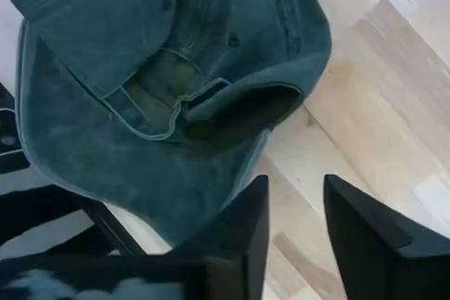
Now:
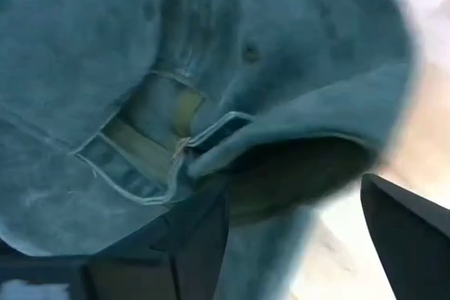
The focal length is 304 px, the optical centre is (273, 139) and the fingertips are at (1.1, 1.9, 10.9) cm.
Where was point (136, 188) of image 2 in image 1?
[144, 129]
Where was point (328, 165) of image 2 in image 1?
[275, 106]
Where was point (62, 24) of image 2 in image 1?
[112, 8]
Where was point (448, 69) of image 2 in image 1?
[355, 63]
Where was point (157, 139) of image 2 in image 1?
[158, 97]
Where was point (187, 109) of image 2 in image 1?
[184, 76]
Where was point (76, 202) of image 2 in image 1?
[90, 139]
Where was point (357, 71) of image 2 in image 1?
[299, 57]
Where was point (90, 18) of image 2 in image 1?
[129, 5]
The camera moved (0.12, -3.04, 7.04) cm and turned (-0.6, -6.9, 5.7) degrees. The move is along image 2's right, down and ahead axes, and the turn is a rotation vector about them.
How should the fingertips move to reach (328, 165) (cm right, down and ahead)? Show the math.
Match in image 1: (275, 106)
Lens distortion: small
Without the rotation = (275, 106) rotated by (0.6, 6.9, -5.7) degrees = (308, 101)
Shift in y = 101 − 165 = -64 px
Pixels from centre = 101 − 139 = -38 px
Depth = (focal length × move down − pixels from centre × move ahead) ÷ shift = (304 × (-3.04) − (-38) × 7.04) ÷ (-64) = (-924.16 − (-267.52)) ÷ (-64) = -656.64 ÷ (-64) = 10.3 cm
Right of the camera = (x − centre x) × depth ÷ focal length = (328 − 273) × 10.3 ÷ 304 = 1.9 cm
Down from the camera = (y − centre y) × depth ÷ focal length = (165 − 139) × 10.3 ÷ 304 = 0.9 cm
From the fingertips = (right, down, depth) − fingertips = (1.9, 0.9, 10.3) − (1.1, 1.9, 10.9) = (0.8, -1.0, -0.6) cm
Would closing now pinch that exact spot? maybe
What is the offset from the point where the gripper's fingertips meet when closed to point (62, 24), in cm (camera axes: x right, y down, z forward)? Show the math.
Match in image 1: (112, 8)
Lens distortion: small
Without the rotation = (112, 8) rotated by (0.6, 6.9, -5.7) degrees = (144, 26)
Shift in x = 144 − 62 = 82 px
Pixels from centre = 144 − 273 = -129 px
Depth = (focal length × move right − pixels from centre × move ahead) ÷ shift = (304 × 0.12 − (-129) × 7.04) ÷ 82 = (36.48 − (-908.16)) ÷ 82 = 944.64 ÷ 82 = 11.5 cm
Right of the camera = (x − centre x) × depth ÷ focal length = (62 − 273) × 11.5 ÷ 304 = -8.0 cm
Down from the camera = (y − centre y) × depth ÷ focal length = (24 − 139) × 11.5 ÷ 304 = -4.4 cm
From the fingertips = (right, down, depth) − fingertips = (-8.0, -4.4, 11.5) − (1.1, 1.9, 10.9) = (-9.1, -6.3, 0.6) cm
Would closing now pinch that exact spot? no
